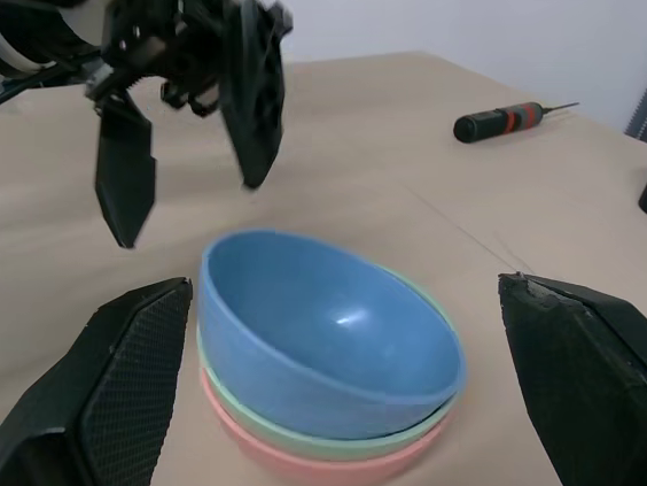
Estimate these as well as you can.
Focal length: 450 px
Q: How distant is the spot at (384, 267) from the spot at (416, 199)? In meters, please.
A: 0.119 m.
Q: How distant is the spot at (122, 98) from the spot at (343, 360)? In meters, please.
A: 0.180 m.
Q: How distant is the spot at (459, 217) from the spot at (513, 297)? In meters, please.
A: 0.361 m.
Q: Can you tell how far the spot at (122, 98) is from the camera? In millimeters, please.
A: 203 mm.
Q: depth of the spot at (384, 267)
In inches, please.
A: 14.7 in.
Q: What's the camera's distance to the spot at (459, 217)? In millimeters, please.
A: 441 mm.
